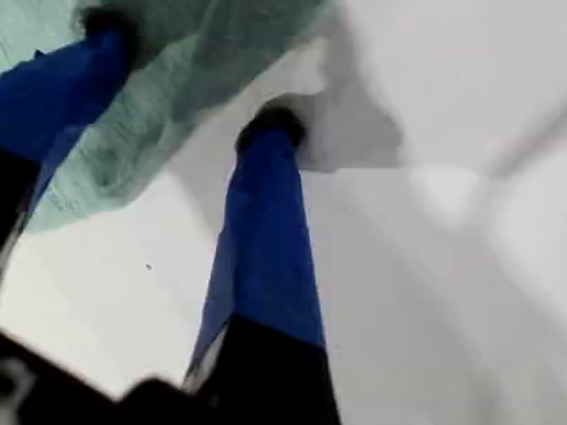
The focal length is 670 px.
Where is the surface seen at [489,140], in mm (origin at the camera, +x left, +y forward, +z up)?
(-40, 135, 14)

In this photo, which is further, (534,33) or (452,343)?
(452,343)

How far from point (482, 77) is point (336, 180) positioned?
40 mm

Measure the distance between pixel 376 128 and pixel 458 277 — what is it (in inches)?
1.56

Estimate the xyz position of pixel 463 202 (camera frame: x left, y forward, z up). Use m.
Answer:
(-0.037, 0.145, 0.002)

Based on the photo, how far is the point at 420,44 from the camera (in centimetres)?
12.9

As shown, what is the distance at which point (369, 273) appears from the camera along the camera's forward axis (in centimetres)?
16.4

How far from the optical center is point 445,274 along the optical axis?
0.156 metres

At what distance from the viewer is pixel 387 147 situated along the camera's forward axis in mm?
144

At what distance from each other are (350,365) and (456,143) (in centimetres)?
7.3

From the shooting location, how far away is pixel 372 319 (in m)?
0.172

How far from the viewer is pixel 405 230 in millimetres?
154

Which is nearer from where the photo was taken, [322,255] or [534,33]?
[534,33]

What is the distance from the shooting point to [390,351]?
17.5 centimetres

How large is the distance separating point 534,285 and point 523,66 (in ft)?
0.161

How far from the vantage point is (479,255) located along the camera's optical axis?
15.0 centimetres

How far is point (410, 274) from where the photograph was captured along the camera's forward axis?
160 mm

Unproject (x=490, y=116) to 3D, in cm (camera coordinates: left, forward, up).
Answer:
(-3.9, 13.1, 1.9)
